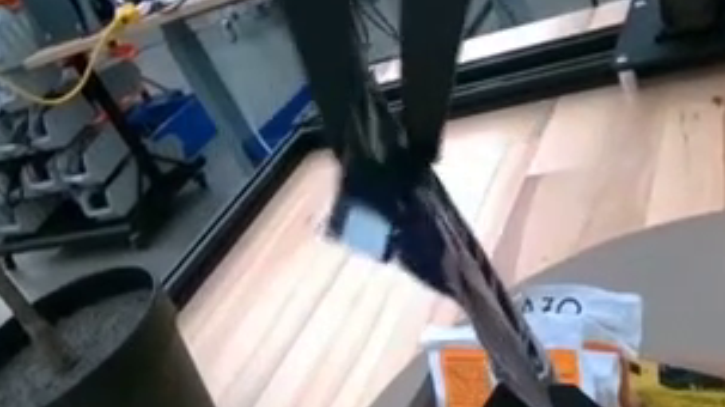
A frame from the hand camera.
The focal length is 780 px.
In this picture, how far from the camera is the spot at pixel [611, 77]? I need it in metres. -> 0.592 m.
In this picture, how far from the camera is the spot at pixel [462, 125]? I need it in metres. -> 0.646 m.
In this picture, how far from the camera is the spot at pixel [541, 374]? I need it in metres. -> 0.098 m.
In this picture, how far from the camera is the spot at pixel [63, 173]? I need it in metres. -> 2.967 m.
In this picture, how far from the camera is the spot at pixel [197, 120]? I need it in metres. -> 3.580 m.
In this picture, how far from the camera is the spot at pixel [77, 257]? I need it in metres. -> 3.230 m.
